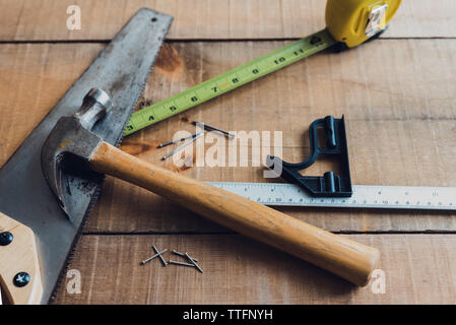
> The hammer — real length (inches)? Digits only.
12.6
